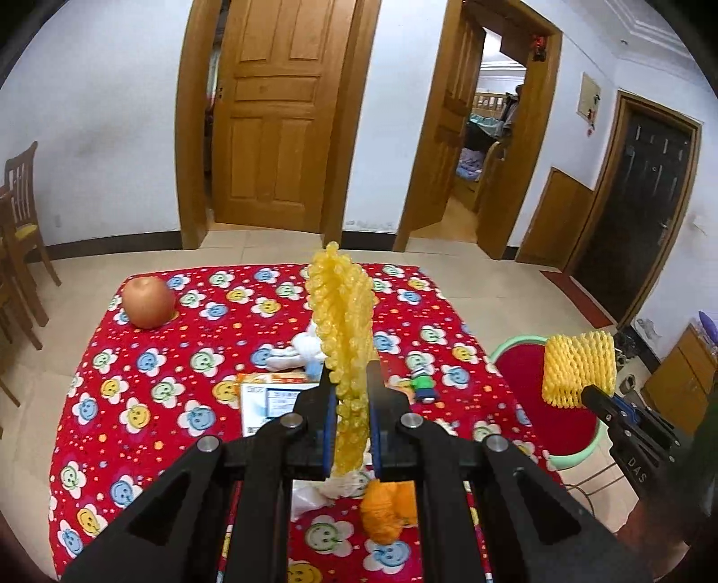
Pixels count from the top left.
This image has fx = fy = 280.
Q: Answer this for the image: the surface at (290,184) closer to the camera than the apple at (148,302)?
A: no
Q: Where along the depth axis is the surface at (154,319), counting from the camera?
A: 28.0 cm
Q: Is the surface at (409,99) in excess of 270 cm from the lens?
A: no
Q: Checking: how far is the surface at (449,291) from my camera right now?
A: 152.3 cm
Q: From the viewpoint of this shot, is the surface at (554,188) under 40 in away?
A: no
